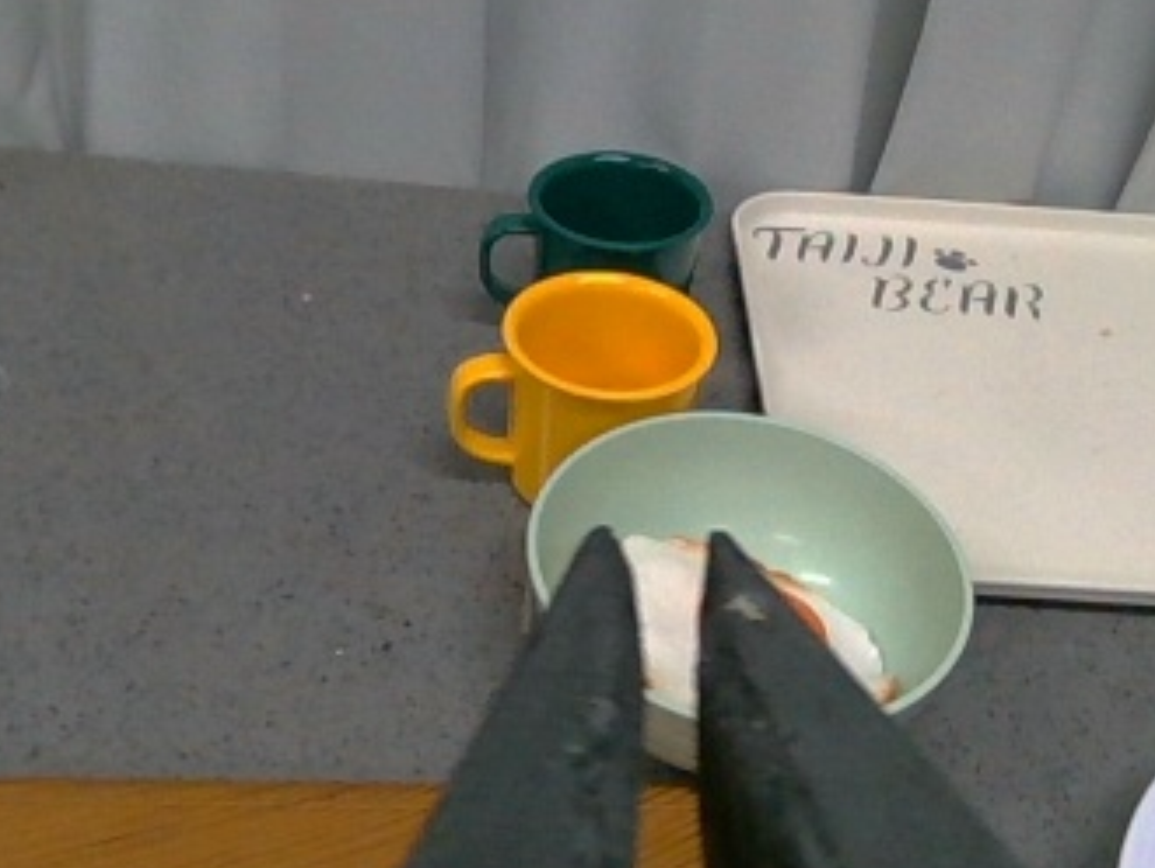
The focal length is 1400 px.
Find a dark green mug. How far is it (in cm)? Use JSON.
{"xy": [631, 211], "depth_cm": 60.3}
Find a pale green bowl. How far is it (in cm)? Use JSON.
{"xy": [817, 509], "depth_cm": 46.7}
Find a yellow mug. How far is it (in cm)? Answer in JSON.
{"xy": [600, 351], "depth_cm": 52.3}
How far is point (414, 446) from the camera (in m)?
0.546
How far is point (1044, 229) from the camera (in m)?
0.700
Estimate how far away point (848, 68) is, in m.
0.659
